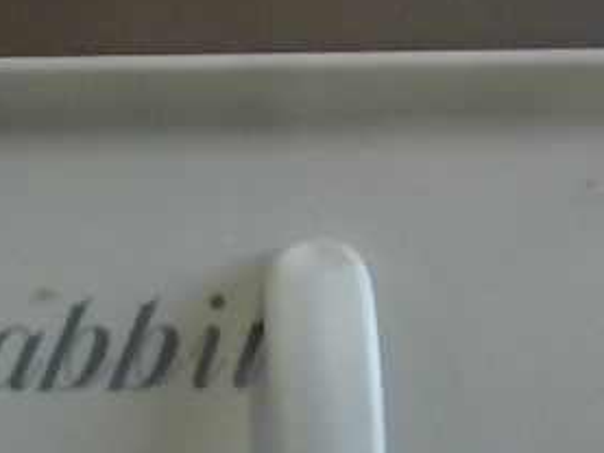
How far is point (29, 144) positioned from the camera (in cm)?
17.0

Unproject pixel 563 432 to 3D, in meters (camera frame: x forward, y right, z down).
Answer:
(0.170, 0.042, 0.033)

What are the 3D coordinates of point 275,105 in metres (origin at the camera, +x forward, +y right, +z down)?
(0.171, -0.004, -0.021)

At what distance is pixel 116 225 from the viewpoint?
170 mm

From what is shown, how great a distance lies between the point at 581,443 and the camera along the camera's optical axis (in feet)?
0.558

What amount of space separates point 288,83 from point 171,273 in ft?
0.123

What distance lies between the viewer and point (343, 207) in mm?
172

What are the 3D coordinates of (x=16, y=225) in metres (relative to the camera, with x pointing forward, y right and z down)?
(0.169, -0.048, 0.000)

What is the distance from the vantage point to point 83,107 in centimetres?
16.8

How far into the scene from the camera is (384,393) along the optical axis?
0.555 feet

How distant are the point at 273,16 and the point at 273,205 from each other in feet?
0.113

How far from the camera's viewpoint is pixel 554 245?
0.569 feet

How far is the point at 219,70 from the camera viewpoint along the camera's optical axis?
16.5 cm

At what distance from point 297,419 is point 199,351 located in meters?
0.019

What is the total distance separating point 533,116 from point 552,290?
0.030 metres

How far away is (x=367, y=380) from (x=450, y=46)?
0.197 feet

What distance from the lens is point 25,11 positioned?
0.575 ft

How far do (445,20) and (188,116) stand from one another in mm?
49
